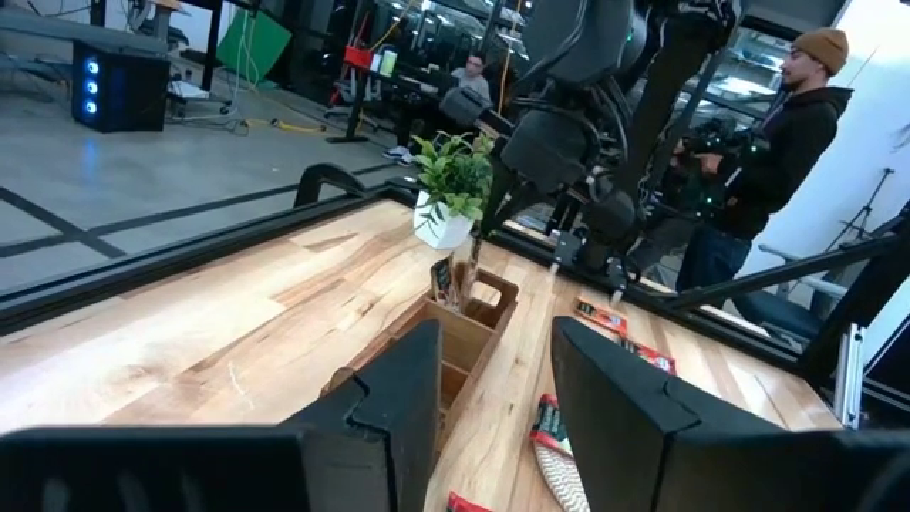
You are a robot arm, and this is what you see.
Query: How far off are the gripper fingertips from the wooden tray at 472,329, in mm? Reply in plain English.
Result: About 293 millimetres straight-line.
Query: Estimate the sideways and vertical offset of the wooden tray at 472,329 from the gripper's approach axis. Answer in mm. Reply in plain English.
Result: Move the gripper 2 millimetres right and 136 millimetres down.
